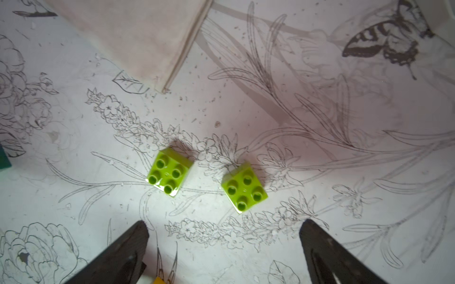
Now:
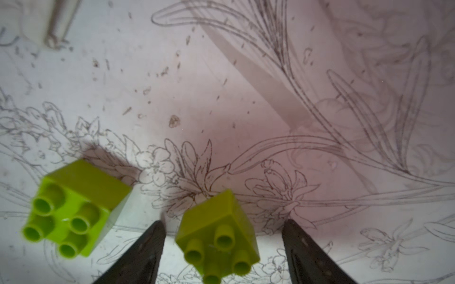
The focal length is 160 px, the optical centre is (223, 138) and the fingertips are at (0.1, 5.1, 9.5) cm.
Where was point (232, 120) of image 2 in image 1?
[247, 122]
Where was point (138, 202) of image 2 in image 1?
[196, 172]
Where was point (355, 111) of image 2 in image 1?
[313, 113]
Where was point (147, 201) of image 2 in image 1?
[201, 171]
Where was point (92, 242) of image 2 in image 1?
[177, 186]
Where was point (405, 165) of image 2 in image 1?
[349, 141]
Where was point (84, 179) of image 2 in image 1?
[174, 155]
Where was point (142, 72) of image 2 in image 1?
[202, 101]
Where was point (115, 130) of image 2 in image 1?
[187, 131]
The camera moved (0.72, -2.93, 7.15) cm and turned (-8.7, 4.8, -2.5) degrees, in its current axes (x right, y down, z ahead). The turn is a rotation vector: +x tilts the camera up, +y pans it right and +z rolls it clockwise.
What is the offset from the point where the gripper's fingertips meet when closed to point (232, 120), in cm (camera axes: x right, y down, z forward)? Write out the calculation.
Match in image 1: (247, 122)
Lens distortion: small
With the camera's turn undone = (247, 122) rotated by (8.7, -4.8, 2.5) degrees = (235, 98)
Disparity in y = 98 - 120 = -22 px
Pixels from centre = 98 - 138 = -40 px
Depth = (focal length * move down - pixels from centre * move ahead) / disparity = (160 * (-2.93) - (-40) * 7.15) / (-22) = (-468.8 - (-286)) / (-22) = -182.8 / (-22) = 8.3 cm
Right of the camera = (x - centre x) * depth / focal length = (232 - 223) * 8.3 / 160 = 0.5 cm
Down from the camera = (y - centre y) * depth / focal length = (120 - 138) * 8.3 / 160 = -0.9 cm
From the fingertips = (right, down, depth) - fingertips = (0.5, -0.9, 8.3) - (0.1, 5.1, 9.5) = (0.4, -6.0, -1.2) cm
Between the fingers? no
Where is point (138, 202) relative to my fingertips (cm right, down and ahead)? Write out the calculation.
Match in image 1: (196, 172)
Lens distortion: small
With the camera's turn undone = (196, 172) rotated by (8.7, -4.8, 2.5) degrees = (182, 146)
Disparity in y = 146 - 202 = -56 px
Pixels from centre = 146 - 138 = 8 px
Depth = (focal length * move down - pixels from centre * move ahead) / disparity = (160 * (-2.93) - 8 * 7.15) / (-56) = (-468.8 - 57.2) / (-56) = -526 / (-56) = 9.4 cm
Right of the camera: about -5.0 cm
Down from the camera: about 3.5 cm
From the fingertips = (right, down, depth) - fingertips = (-5.0, 3.5, 9.4) - (0.1, 5.1, 9.5) = (-5.1, -1.6, -0.1) cm
Between the fingers? no
